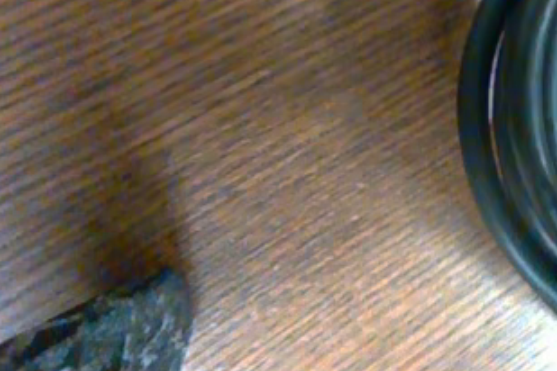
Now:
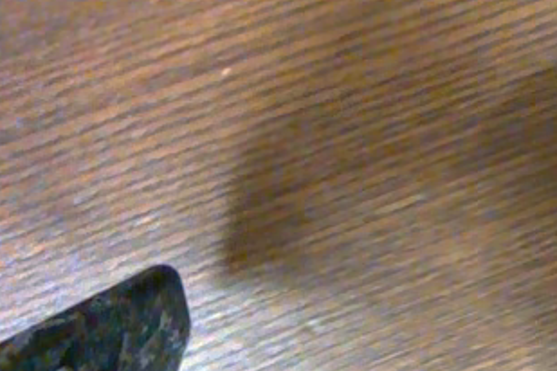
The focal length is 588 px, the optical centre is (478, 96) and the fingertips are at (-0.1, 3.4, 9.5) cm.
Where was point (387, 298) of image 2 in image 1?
[250, 188]
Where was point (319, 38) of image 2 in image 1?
out of view
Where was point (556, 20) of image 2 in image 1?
out of view
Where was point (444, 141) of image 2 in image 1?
[285, 5]
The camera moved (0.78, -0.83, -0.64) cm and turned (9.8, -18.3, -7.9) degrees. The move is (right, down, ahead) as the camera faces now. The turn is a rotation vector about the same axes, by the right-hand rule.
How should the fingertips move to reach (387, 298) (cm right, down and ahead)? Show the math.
In image 1: (250, 188)
Lens distortion: small
Corrected for the turn = (250, 188) rotated by (-9.8, 18.3, 7.9) degrees = (427, 266)
Disparity in x = 427 - 387 = 40 px
Pixels from centre = 427 - 478 = -51 px
Depth = (focal length * move right - pixels from centre * move ahead) / disparity = (588 * 0.78 - (-51) * (-0.64)) / 40 = (458.64 - 32.64) / 40 = 426 / 40 = 10.7 cm
Right of the camera = (x - centre x) * depth / focal length = (387 - 478) * 10.7 / 588 = -1.7 cm
Down from the camera = (y - centre y) * depth / focal length = (298 - 96) * 10.7 / 588 = 3.7 cm
From the fingertips = (right, down, depth) - fingertips = (-1.7, 3.7, 10.7) - (-0.1, 3.4, 9.5) = (-1.6, 0.3, 1.2) cm
If I closed now, would that point be between the fingertips? maybe
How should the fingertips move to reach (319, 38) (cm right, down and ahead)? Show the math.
In image 1: out of view, so can't triangulate
Depth by eye ~ 10.7 cm
Right of the camera = (x - centre x) * depth / focal length = (319 - 478) * 10.7 / 588 = -2.9 cm
Down from the camera = (y - centre y) * depth / focal length = (38 - 96) * 10.7 / 588 = -1.1 cm
From the fingertips = (right, down, depth) - fingertips = (-2.9, -1.1, 10.7) - (-0.1, 3.4, 9.5) = (-2.8, -4.5, 1.2) cm
If I closed now, would that point be between the fingertips? no
